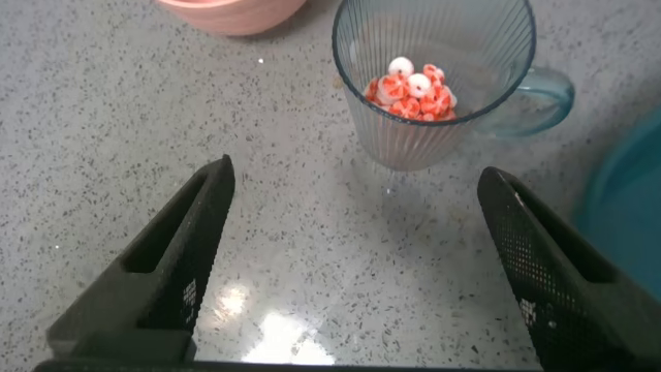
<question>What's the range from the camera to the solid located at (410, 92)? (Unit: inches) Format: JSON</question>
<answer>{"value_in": 8.4}</answer>
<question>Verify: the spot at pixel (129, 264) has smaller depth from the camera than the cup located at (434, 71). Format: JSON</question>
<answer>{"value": true}</answer>
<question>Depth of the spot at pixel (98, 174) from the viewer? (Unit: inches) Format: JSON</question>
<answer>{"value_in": 10.5}</answer>
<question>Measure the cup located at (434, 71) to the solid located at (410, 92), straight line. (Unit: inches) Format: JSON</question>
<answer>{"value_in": 0.8}</answer>
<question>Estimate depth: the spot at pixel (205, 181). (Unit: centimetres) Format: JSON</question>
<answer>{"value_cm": 10.4}</answer>
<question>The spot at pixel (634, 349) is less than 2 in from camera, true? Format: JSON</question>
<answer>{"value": false}</answer>
